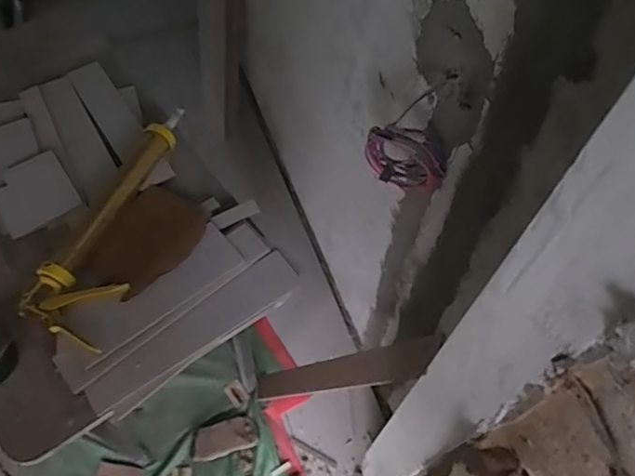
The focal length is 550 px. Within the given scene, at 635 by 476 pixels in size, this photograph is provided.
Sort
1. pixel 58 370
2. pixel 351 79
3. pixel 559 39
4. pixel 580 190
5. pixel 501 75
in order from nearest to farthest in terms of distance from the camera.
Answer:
pixel 580 190, pixel 559 39, pixel 501 75, pixel 58 370, pixel 351 79

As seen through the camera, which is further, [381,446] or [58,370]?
[381,446]

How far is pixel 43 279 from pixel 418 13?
0.708 meters

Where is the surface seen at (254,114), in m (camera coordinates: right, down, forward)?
(-0.247, -0.478, 2.109)

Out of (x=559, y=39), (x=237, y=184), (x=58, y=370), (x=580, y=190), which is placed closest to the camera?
(x=580, y=190)

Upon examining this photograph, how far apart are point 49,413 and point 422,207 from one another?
0.672 m

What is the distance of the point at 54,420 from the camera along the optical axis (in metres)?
0.829

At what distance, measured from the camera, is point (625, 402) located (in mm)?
363

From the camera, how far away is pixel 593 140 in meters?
0.302

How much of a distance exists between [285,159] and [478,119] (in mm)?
1318

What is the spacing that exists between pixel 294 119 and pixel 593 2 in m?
1.406

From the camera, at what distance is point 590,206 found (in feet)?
1.065

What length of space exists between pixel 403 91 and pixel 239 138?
1375 millimetres

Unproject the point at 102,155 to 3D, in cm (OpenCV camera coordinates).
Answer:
(-43.9, -16.8, 109.3)

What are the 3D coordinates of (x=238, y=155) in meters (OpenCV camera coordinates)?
(-0.308, -0.320, 2.109)

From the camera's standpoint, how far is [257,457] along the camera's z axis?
1.461 meters

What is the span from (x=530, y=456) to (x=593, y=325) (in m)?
0.213

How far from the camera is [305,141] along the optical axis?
171.8 cm

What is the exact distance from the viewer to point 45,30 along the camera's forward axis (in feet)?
4.182

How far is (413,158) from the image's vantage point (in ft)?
2.691

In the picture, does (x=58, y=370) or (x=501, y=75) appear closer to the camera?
(x=501, y=75)

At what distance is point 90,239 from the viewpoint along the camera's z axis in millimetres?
940
